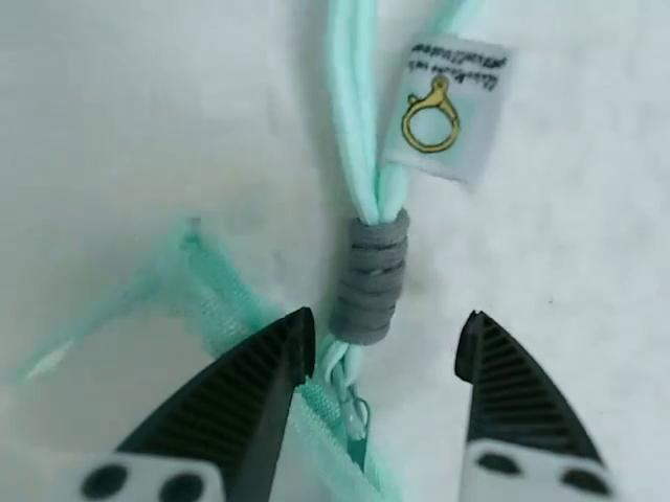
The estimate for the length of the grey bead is 3.9 cm.
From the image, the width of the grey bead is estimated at 1.8 cm.
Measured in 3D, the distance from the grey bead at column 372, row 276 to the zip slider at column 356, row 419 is 5.3 cm.
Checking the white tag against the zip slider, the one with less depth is the white tag.
